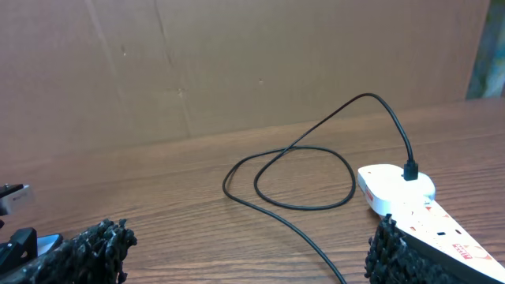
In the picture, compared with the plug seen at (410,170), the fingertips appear lower.
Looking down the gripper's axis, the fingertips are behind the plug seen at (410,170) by 17.5 cm.
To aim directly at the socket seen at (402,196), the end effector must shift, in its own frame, down.
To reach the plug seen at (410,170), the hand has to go right.
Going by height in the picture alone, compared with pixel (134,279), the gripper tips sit higher.
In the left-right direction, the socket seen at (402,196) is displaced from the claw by 16.7 cm right.
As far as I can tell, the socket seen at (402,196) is 28.1 cm from the camera.
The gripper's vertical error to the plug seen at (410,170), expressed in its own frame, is 7.8 cm down.
